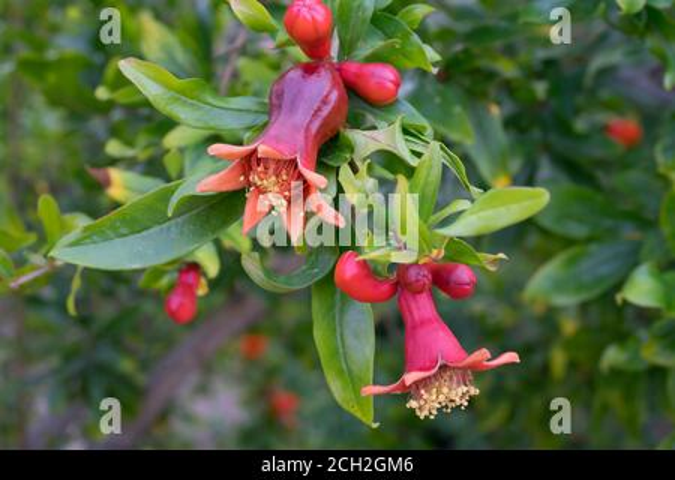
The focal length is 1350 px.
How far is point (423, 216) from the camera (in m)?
0.291
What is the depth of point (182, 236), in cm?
30.9
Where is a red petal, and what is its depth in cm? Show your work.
Location: (225, 179)
Edge pixels: (197, 189), (245, 171)
Size in pixels = sqrt((245 - 197)**2 + (189 - 171)**2) = 51 px
Actual size ~ 1.1 cm
Depth = focal length * actual size / size in pixels = 1350 * 1.1 / 51 = 29.1 cm
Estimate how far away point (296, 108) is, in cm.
29.6
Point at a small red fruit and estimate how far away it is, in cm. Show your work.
Location: (372, 81)
Edge pixels: (338, 68), (398, 92)
Size in pixels = sqrt((398 - 338)**2 + (92 - 68)**2) = 65 px
Actual size ~ 1.5 cm
Depth = focal length * actual size / size in pixels = 1350 * 1.5 / 65 = 31.2 cm
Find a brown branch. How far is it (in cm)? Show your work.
Location: (186, 366)
Edge pixels: (108, 447), (251, 297)
Size in pixels = sqrt((251 - 108)**2 + (447 - 297)**2) = 207 px
Actual size ~ 8.8 cm
Depth = focal length * actual size / size in pixels = 1350 * 8.8 / 207 = 57.4 cm
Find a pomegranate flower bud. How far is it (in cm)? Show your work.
Location: (287, 150)
Edge pixels: (245, 233), (327, 63)
Size in pixels = sqrt((327 - 245)**2 + (233 - 63)**2) = 189 px
Actual size ~ 4.1 cm
Depth = focal length * actual size / size in pixels = 1350 * 4.1 / 189 = 29.3 cm
